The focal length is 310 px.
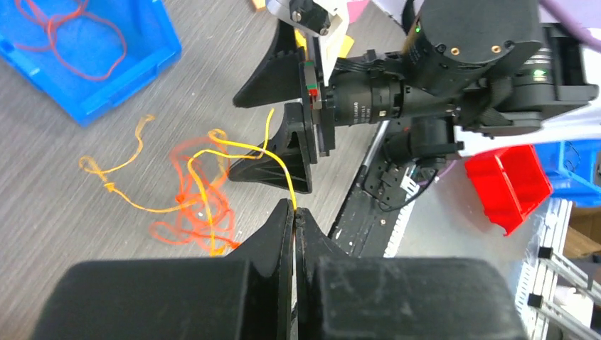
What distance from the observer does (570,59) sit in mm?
231

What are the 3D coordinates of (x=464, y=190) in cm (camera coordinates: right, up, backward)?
(34.4, -4.3, -64.2)

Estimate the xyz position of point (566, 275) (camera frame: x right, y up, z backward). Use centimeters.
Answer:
(62.4, -24.9, -71.3)

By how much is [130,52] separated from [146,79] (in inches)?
2.31

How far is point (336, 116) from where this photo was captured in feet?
0.830

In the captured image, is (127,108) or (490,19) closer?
(490,19)

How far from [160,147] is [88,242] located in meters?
0.146

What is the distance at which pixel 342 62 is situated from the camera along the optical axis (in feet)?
0.797

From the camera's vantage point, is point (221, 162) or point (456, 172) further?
point (456, 172)

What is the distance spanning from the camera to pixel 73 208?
1.218 ft

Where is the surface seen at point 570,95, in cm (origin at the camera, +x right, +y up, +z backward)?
(20.0, 5.5, -22.5)

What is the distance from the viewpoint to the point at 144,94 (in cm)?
42.0

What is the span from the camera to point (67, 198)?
370mm

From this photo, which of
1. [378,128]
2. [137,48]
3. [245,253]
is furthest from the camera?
[378,128]

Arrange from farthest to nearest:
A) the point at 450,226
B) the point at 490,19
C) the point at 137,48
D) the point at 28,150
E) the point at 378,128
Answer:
1. the point at 450,226
2. the point at 378,128
3. the point at 137,48
4. the point at 28,150
5. the point at 490,19

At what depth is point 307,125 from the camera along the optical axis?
0.656ft

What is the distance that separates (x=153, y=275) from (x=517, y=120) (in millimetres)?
277

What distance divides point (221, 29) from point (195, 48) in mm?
54

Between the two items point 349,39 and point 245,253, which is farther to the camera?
point 349,39

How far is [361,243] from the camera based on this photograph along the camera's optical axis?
526 millimetres

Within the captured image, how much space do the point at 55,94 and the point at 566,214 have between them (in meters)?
1.041

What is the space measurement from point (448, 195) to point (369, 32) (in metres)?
0.362

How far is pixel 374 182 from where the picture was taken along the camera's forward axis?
0.545m
